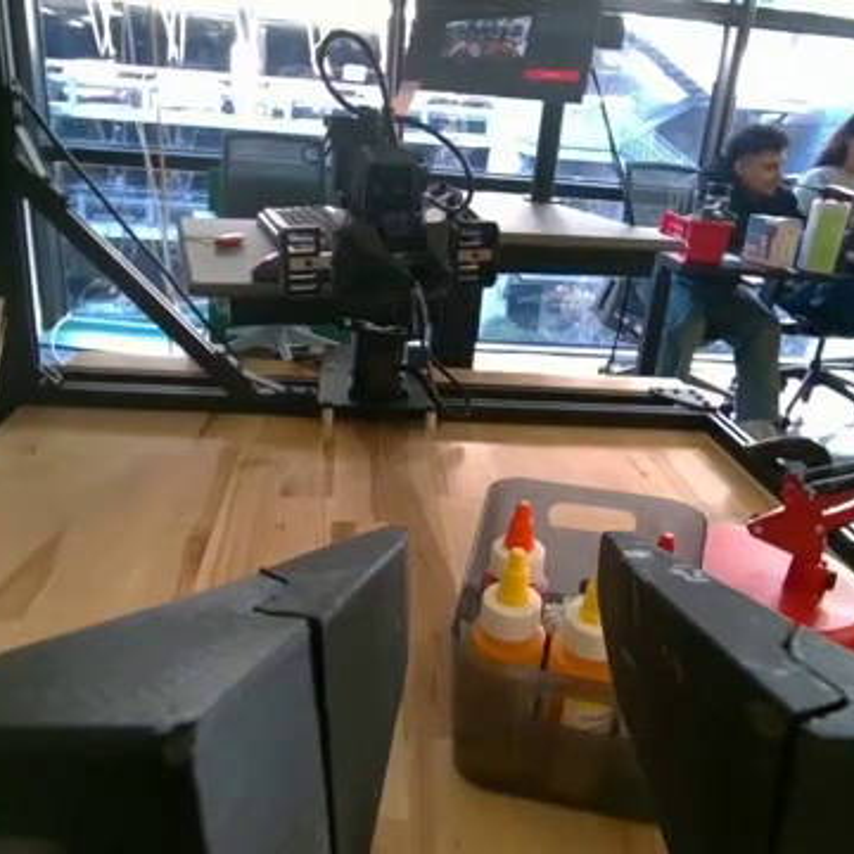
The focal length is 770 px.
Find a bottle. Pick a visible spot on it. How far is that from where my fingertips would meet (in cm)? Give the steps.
Where the fingertips would meet: pixel (513, 562), depth ≈ 10.9 cm
Bottle: pixel (508, 636), depth ≈ 34.4 cm
Ahead = object depth - fingertip depth = 34.4 - 10.9 = 23.5 cm
Right of the fingertips ≈ 2.1 cm
Down from the fingertips ≈ 7.3 cm
Straight-line distance = √(ahead² + right² + down²) = √(23.5² + 2.1² + 7.3²) = 24.7 cm
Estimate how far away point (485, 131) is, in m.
3.03
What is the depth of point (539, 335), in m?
3.46
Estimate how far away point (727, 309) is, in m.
2.95
